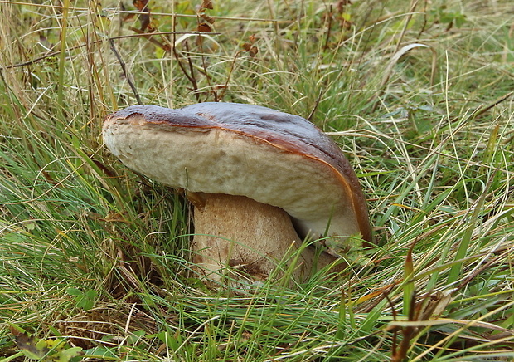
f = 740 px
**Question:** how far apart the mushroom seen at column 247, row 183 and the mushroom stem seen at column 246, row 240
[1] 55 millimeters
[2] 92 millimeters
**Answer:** 1

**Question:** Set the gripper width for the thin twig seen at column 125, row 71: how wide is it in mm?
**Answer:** 2 millimeters

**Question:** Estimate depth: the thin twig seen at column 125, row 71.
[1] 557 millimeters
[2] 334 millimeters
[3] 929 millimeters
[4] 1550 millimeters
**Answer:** 1

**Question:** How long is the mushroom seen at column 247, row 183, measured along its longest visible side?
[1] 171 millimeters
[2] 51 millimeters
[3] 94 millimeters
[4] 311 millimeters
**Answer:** 1

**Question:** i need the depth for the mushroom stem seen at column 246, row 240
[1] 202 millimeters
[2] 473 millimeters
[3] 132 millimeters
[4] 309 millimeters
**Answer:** 2

